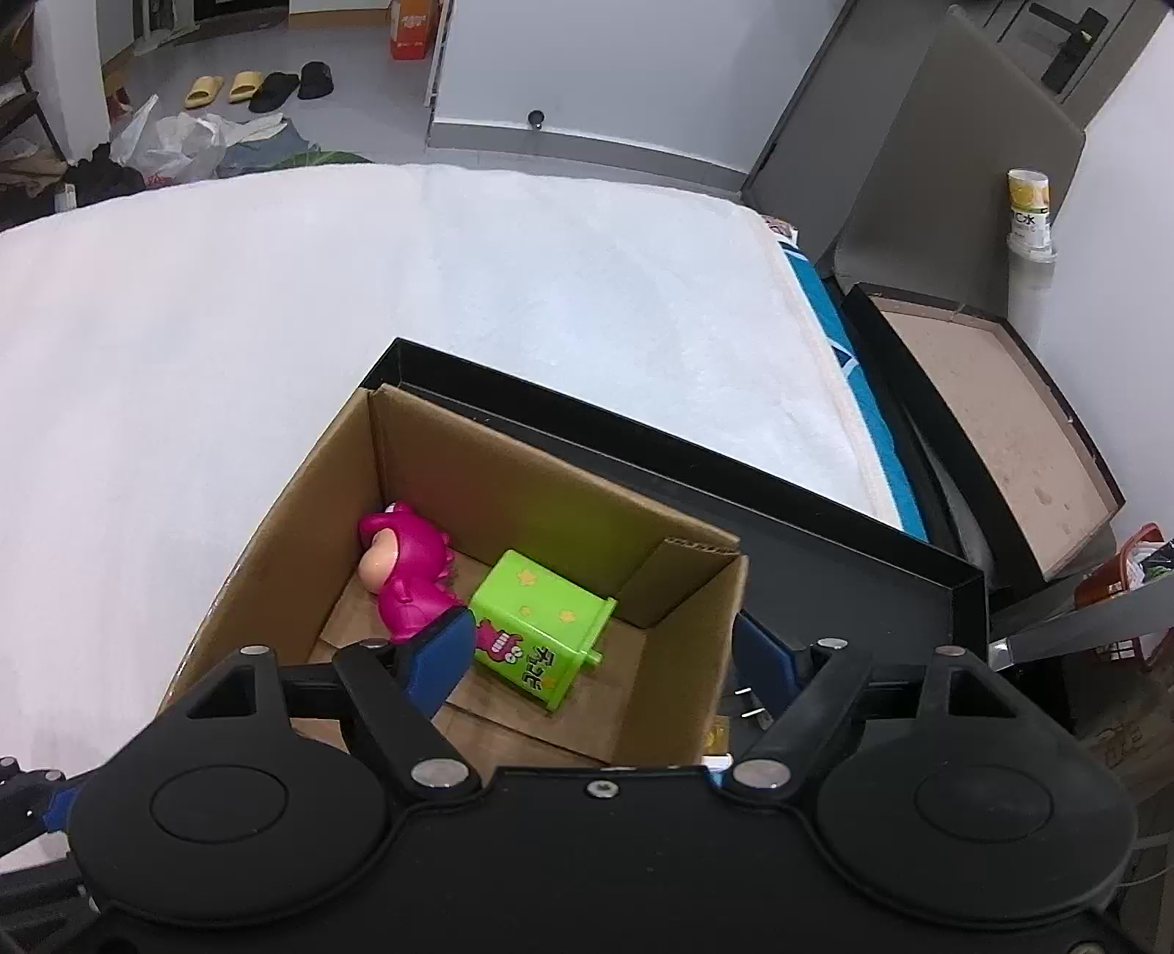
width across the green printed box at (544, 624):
56 mm
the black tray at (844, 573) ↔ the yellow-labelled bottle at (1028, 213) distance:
641 mm
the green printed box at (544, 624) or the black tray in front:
the green printed box
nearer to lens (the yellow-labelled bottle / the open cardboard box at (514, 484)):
the open cardboard box
